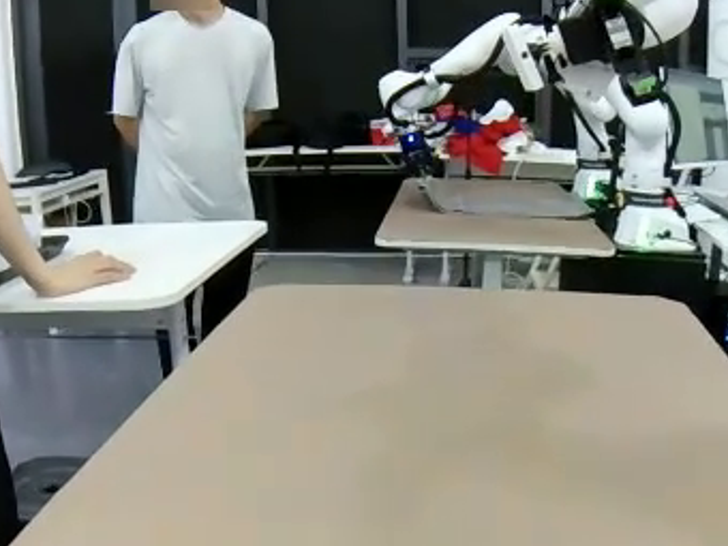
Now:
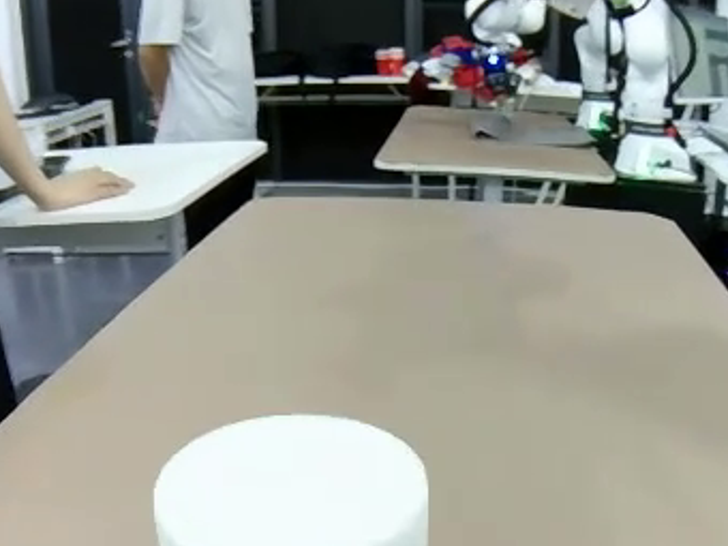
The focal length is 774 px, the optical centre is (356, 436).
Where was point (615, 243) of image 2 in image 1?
[630, 332]
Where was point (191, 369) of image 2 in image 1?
[206, 486]
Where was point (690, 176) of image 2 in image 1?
[689, 246]
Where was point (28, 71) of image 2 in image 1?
[23, 137]
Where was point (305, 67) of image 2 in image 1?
[299, 138]
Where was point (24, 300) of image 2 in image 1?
[19, 373]
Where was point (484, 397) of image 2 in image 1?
[514, 516]
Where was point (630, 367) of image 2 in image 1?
[659, 475]
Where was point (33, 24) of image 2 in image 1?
[27, 91]
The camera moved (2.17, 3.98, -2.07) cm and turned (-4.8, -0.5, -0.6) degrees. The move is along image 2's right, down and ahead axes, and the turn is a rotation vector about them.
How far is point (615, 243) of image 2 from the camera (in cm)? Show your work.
In image 1: (630, 332)
Lens distortion: too large to triangulate
Estimated depth ≈ 87.4 cm
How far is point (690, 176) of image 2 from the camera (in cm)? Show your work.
In image 1: (689, 246)
Lens distortion: too large to triangulate
Estimated depth ≈ 179.9 cm
